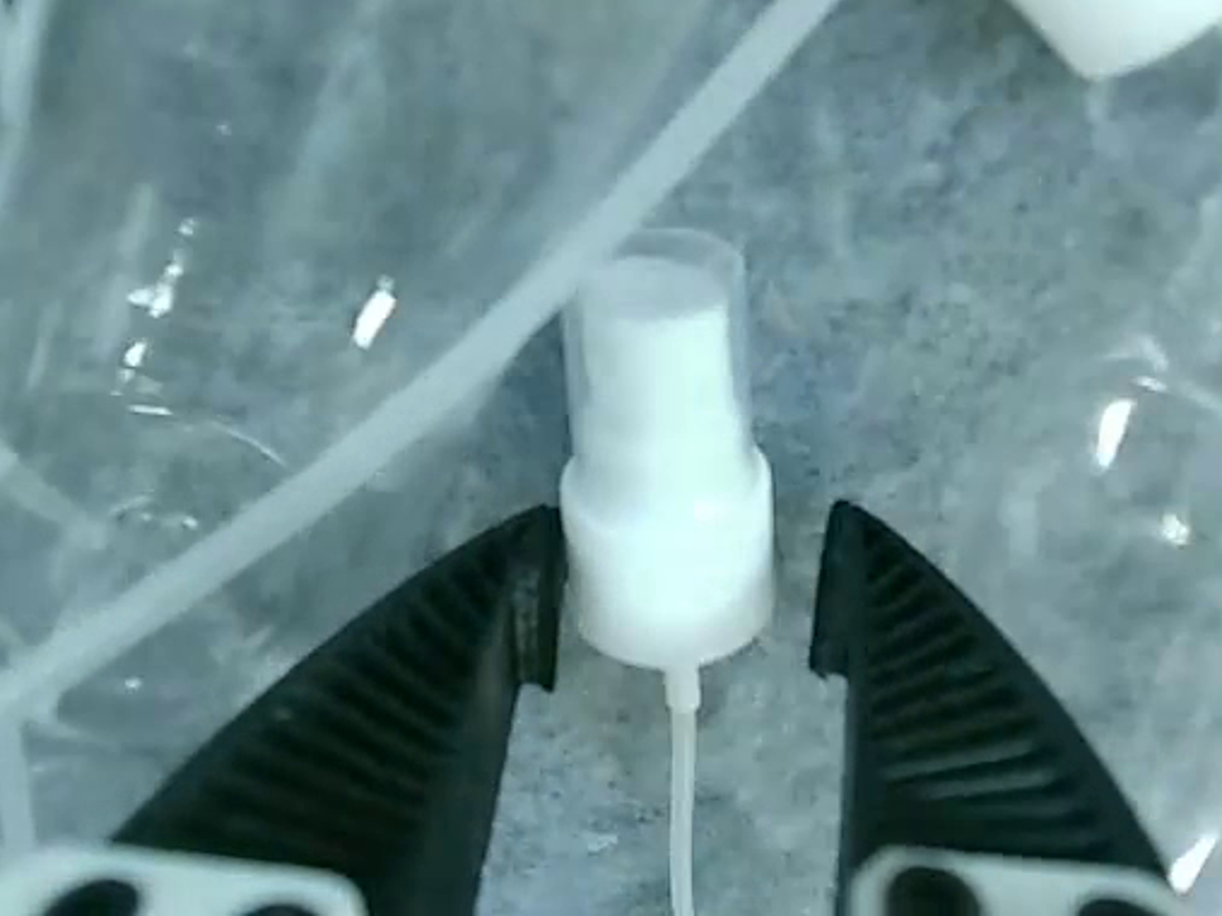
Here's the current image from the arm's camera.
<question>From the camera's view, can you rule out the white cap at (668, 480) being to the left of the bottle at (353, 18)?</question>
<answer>yes</answer>
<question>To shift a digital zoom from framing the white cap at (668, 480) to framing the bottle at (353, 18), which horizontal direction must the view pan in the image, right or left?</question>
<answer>left</answer>
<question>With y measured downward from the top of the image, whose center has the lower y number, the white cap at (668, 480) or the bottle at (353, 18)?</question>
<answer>the bottle</answer>
